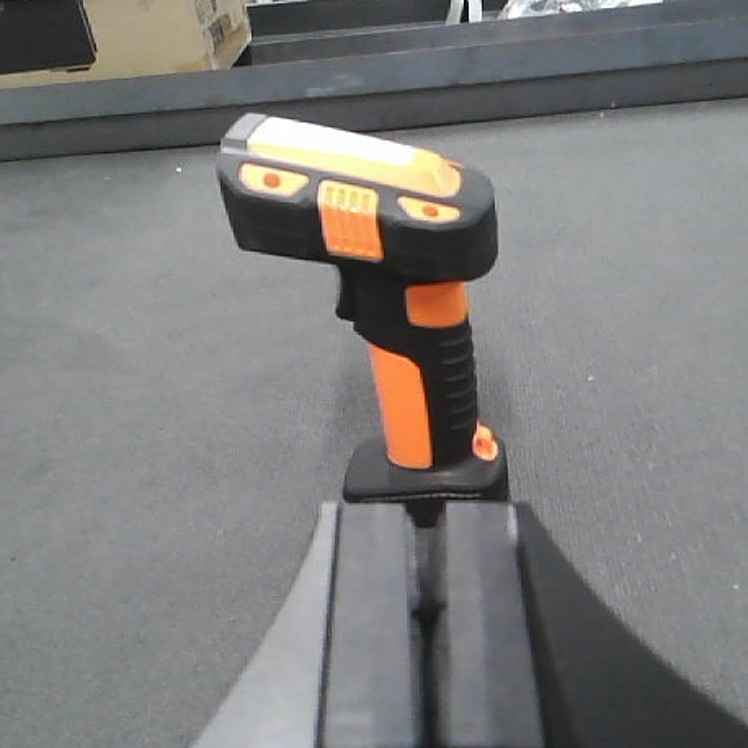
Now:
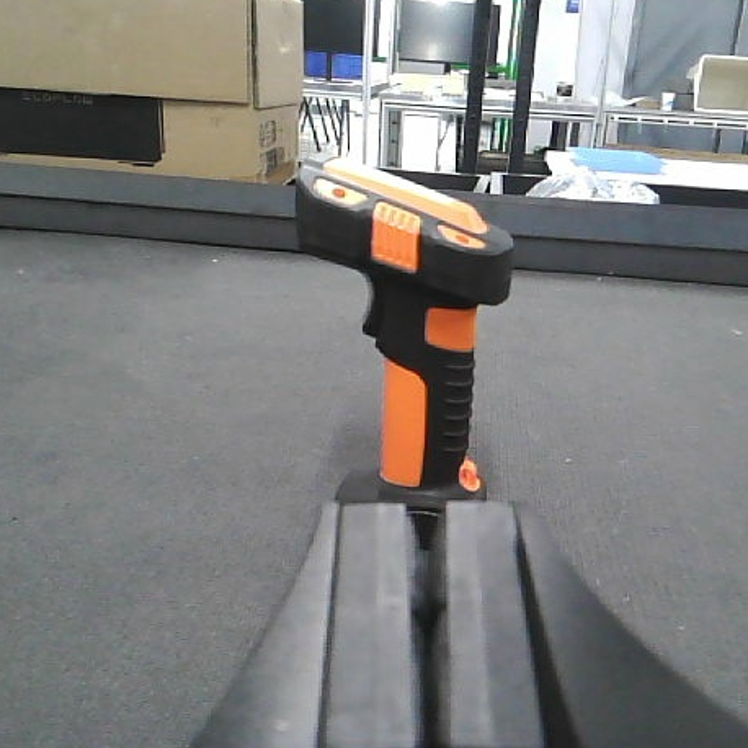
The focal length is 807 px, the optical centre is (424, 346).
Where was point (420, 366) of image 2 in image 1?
[409, 350]
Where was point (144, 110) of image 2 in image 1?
[63, 7]
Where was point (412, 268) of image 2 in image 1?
[377, 256]
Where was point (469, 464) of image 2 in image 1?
[482, 431]
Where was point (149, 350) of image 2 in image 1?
[125, 306]
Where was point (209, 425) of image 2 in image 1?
[202, 397]
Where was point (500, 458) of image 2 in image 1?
[517, 387]
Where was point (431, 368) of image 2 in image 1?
[422, 349]
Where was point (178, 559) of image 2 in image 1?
[190, 584]
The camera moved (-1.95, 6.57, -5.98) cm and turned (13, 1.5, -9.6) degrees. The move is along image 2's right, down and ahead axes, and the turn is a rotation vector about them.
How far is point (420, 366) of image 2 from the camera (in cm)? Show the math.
In image 1: (409, 350)
Lens distortion: small
Corrected for the turn = (409, 350) rotated by (-13, -1.5, 9.6) degrees = (371, 531)
Shift in y = 531 − 366 = 165 px
Pixels from centre = 531 − 346 = 185 px
Depth = (focal length × move down − pixels from centre × move ahead) / shift = (807 × 6.57 − 185 × (-5.98)) / 165 = (5301.99 − (-1106.3)) / 165 = 6408.29 / 165 = 38.8 cm
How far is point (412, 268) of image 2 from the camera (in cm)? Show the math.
In image 1: (377, 256)
Lens distortion: small
Corrected for the turn = (377, 256) rotated by (-13, -1.5, 9.6) degrees = (356, 431)
Shift in y = 431 − 268 = 163 px
Pixels from centre = 431 − 346 = 85 px
Depth = (focal length × move down − pixels from centre × move ahead) / shift = (807 × 6.57 − 85 × (-5.98)) / 163 = (5301.99 − (-508.3)) / 163 = 5810.29 / 163 = 35.6 cm
